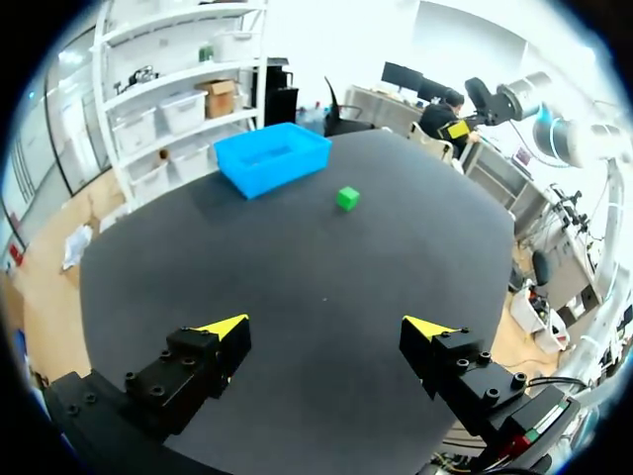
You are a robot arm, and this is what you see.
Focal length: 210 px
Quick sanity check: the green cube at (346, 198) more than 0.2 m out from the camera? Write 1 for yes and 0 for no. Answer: 1
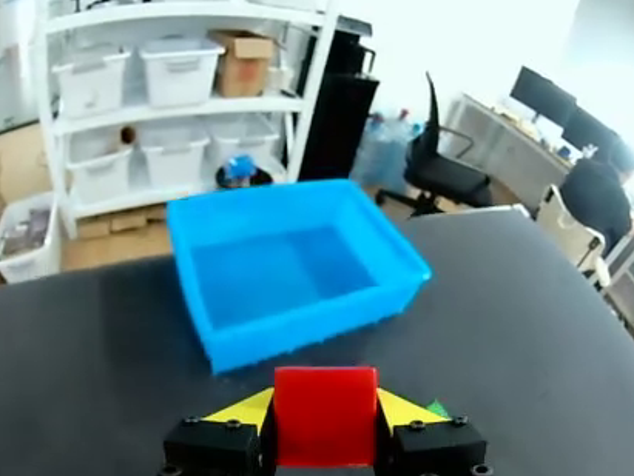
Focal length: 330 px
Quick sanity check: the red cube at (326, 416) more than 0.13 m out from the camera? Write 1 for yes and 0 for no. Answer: 0
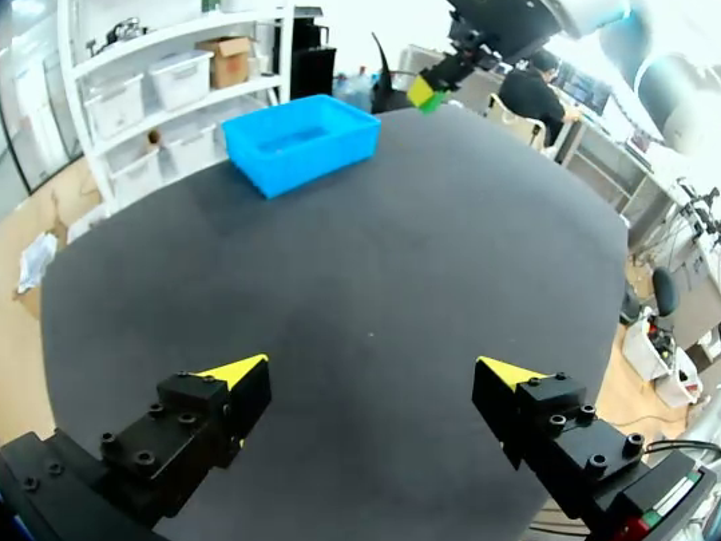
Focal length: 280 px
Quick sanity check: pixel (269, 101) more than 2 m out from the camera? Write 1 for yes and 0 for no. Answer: 0
